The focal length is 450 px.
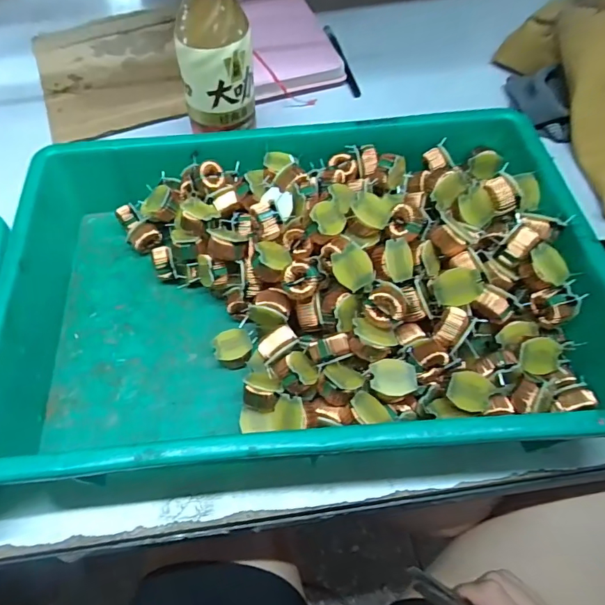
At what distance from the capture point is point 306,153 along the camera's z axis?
16.13 inches

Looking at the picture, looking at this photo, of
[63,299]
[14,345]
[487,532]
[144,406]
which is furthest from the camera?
[487,532]

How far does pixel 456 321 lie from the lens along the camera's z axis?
314mm

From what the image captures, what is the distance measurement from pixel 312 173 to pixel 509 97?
0.30m

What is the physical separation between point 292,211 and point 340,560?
83.7cm

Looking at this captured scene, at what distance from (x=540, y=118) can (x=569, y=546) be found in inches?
16.52

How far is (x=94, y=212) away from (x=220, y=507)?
1.028ft

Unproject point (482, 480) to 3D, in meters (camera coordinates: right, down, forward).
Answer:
(0.123, 0.125, 0.324)

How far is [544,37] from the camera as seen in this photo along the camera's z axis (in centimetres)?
53.5

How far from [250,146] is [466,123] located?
0.648 feet

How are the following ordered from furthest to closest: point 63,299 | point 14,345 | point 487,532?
point 487,532 → point 63,299 → point 14,345

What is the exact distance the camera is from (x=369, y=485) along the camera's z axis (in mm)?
317

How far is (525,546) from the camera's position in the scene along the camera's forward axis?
40.8 cm

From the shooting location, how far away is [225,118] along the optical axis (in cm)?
43.3

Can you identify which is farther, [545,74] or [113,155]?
[545,74]

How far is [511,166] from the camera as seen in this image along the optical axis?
0.42m

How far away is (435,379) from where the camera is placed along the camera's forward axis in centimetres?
33.0

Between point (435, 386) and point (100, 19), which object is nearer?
point (435, 386)

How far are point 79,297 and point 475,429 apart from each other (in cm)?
33.0

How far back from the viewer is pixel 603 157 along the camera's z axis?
498mm

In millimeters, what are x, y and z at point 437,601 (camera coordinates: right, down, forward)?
(75, 171, 259)

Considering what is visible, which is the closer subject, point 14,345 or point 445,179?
point 14,345

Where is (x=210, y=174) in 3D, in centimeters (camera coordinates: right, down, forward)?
(-8.1, -10.9, 38.0)
